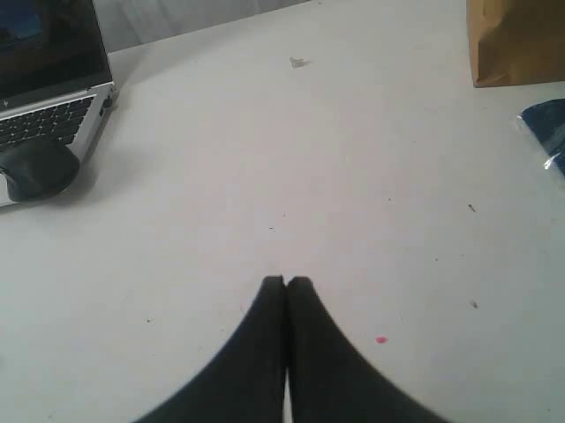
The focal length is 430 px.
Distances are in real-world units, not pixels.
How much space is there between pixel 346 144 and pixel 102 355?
21.0 cm

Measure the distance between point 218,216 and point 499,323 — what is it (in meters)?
0.18

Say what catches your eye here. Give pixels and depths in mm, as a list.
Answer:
- laptop (49,98): 442 mm
- dark mouse (34,167): 315 mm

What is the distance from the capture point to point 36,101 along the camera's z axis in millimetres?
441

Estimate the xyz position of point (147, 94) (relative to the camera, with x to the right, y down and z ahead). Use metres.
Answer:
(-0.144, -0.105, 0.473)

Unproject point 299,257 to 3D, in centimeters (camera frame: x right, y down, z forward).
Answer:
(1.1, 3.8, 25.2)

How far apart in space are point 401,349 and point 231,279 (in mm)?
100

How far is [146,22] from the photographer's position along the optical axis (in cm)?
59.4

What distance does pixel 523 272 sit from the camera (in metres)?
0.21

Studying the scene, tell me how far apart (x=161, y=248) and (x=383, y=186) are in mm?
150

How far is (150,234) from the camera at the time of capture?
297 mm

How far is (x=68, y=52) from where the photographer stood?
17.24 inches

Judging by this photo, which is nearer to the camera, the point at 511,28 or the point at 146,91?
the point at 511,28

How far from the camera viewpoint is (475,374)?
0.18 m

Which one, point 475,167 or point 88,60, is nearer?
point 475,167

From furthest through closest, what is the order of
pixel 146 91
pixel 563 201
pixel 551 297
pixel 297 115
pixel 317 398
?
pixel 146 91 → pixel 297 115 → pixel 563 201 → pixel 551 297 → pixel 317 398

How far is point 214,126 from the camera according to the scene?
15.29 inches

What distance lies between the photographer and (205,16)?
1.944ft
